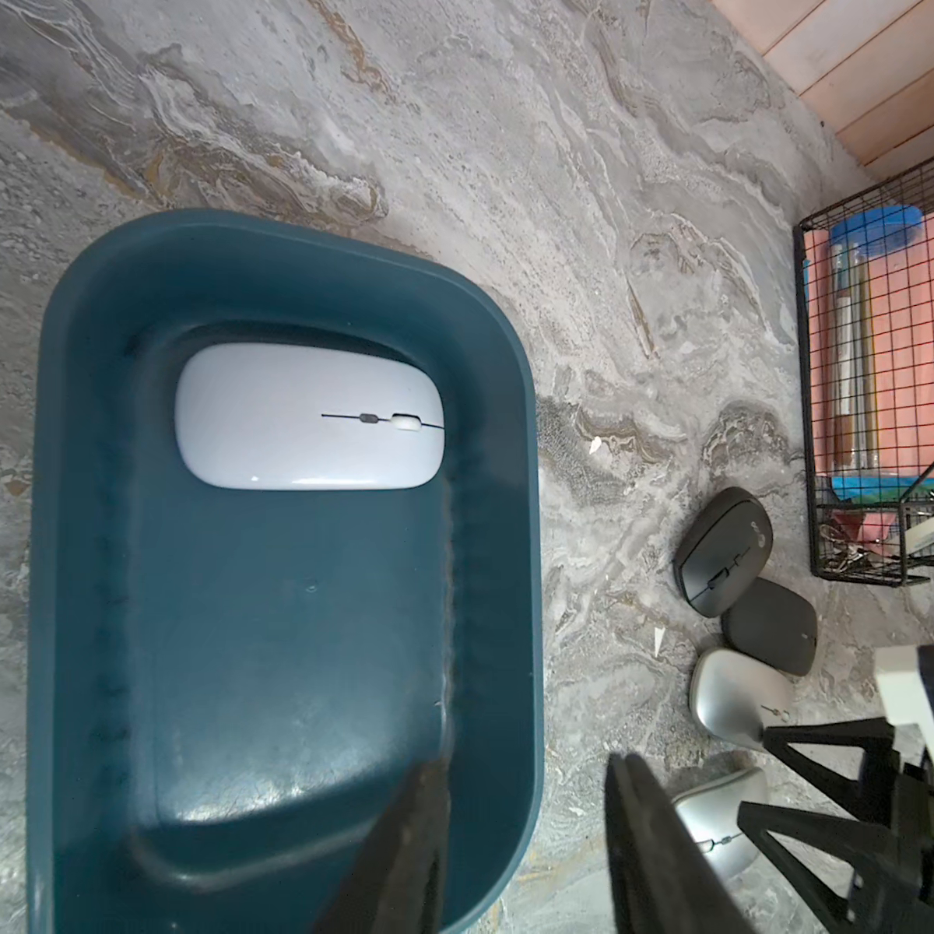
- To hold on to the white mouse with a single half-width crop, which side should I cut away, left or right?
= right
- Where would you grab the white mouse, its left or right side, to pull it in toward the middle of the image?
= right
